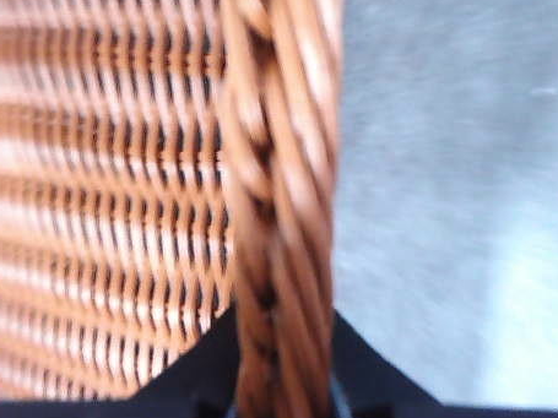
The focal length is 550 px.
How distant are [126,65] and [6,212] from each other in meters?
0.07

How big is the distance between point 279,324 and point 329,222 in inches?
0.65

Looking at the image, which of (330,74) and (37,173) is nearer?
(330,74)

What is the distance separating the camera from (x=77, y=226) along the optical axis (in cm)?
17.3

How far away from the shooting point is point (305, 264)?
7.7 cm

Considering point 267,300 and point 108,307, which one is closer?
point 267,300

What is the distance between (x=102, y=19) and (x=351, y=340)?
11.2 centimetres

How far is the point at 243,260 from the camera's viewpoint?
8.0 centimetres

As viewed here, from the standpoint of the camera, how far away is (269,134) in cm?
7.6

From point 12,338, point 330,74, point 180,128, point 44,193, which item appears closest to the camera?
point 330,74

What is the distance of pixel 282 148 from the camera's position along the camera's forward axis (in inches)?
2.94

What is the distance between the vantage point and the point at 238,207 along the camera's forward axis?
0.08 m

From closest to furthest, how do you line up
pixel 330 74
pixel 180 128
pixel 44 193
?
pixel 330 74
pixel 180 128
pixel 44 193

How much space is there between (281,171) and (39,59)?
0.12 m

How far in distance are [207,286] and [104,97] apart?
62 millimetres

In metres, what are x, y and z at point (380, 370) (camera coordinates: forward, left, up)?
(0.090, -0.016, -0.026)

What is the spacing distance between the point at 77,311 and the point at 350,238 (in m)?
0.09

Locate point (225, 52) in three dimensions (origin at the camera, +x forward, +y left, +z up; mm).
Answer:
(145, 14, 42)

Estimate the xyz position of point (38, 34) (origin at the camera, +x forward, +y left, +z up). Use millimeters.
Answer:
(161, 70, 51)

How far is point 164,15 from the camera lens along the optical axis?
14.6 cm

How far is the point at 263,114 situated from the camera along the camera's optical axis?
0.248 feet

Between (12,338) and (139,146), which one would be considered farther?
(12,338)

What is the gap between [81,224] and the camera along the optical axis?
0.567 feet
